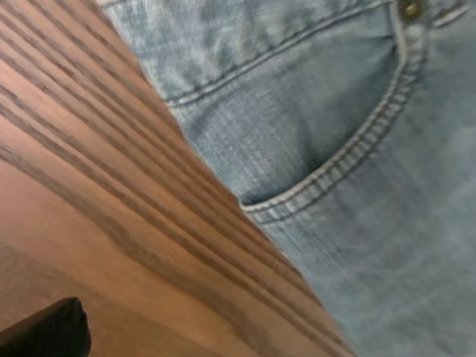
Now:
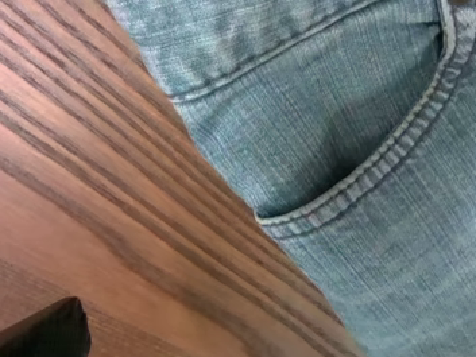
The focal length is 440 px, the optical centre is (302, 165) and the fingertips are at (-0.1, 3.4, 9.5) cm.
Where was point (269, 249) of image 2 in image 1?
[253, 236]
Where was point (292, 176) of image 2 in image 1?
[271, 169]
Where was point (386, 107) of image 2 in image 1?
[352, 108]
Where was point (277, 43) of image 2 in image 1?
[255, 55]
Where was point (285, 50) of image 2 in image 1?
[262, 61]
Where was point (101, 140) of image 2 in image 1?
[104, 139]
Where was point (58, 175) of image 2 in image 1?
[65, 171]
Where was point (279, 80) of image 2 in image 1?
[259, 86]
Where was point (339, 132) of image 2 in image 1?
[312, 130]
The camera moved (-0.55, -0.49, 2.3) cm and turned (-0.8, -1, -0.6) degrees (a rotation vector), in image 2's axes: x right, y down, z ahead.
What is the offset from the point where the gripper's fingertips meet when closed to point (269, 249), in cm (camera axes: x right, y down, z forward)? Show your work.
In image 1: (253, 236)
Lens distortion: small
With the camera's turn undone = (253, 236) rotated by (0.8, 1, 0.6) degrees = (260, 229)
Disparity in y = 229 - 249 = -20 px
Pixels from centre = 229 - 165 = 64 px
Depth = (focal length * move down - pixels from centre * move ahead) / disparity = (440 * (-0.49) - 64 * 2.3) / (-20) = (-215.6 - 147.2) / (-20) = -362.8 / (-20) = 18.1 cm
Right of the camera = (x - centre x) * depth / focal length = (269 - 302) * 18.1 / 440 = -1.4 cm
Down from the camera = (y - centre y) * depth / focal length = (249 - 165) * 18.1 / 440 = 3.5 cm
Offset = (right, down, depth) - fingertips = (-1.4, 3.5, 18.1) - (-0.1, 3.4, 9.5) = (-1.3, 0.1, 8.6) cm
Is that point where the fingertips would close? no
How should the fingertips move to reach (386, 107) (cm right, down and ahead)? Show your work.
In image 1: (352, 108)
Lens distortion: small
With the camera's turn undone = (352, 108) rotated by (0.8, 1, 0.6) degrees = (361, 102)
Disparity in x = 361 - 386 = -25 px
Pixels from centre = 361 - 302 = 59 px
Depth = (focal length * move right - pixels from centre * move ahead) / disparity = (440 * (-0.55) - 59 * 2.3) / (-25) = (-242 - 135.7) / (-25) = -377.7 / (-25) = 15.1 cm
Right of the camera = (x - centre x) * depth / focal length = (386 - 302) * 15.1 / 440 = 2.9 cm
Down from the camera = (y - centre y) * depth / focal length = (107 - 165) * 15.1 / 440 = -2.0 cm
Offset = (right, down, depth) - fingertips = (2.9, -2.0, 15.1) - (-0.1, 3.4, 9.5) = (3.0, -5.4, 5.6) cm
Is that point where the fingertips would close? no
